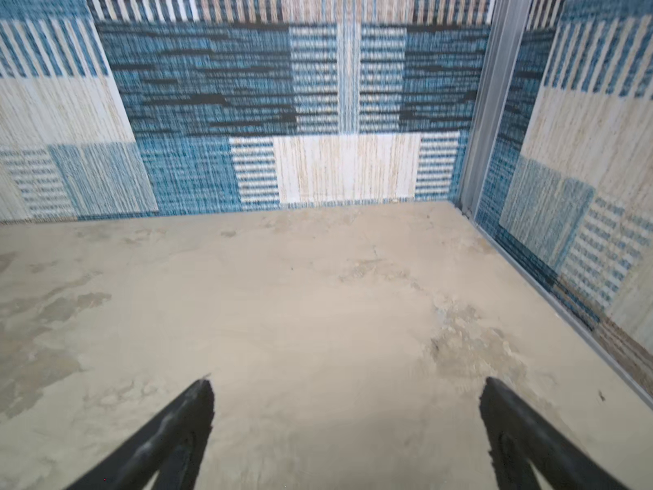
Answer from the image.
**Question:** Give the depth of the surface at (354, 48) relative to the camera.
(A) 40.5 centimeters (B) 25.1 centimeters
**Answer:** A

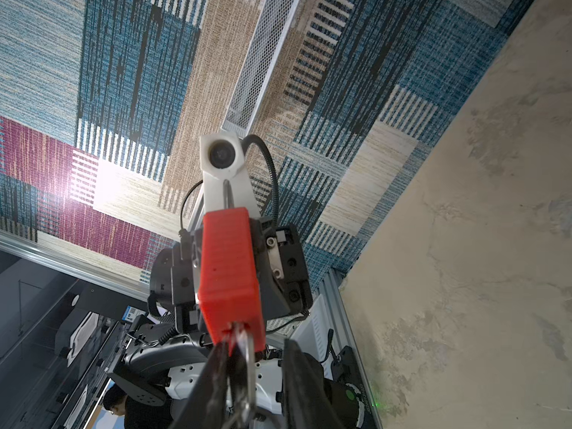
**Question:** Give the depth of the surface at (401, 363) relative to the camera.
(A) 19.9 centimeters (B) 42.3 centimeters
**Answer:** B

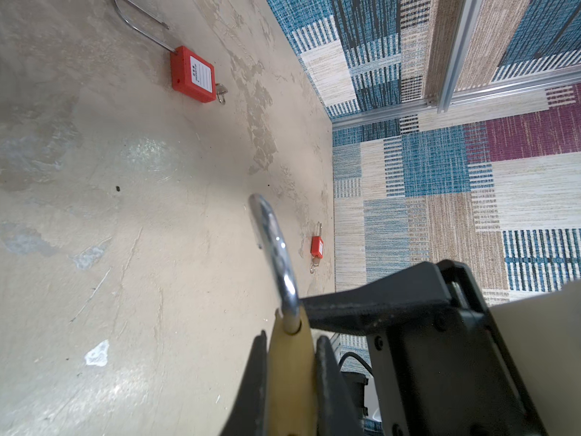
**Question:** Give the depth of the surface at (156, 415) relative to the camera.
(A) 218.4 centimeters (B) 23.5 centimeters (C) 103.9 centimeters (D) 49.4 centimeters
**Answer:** B

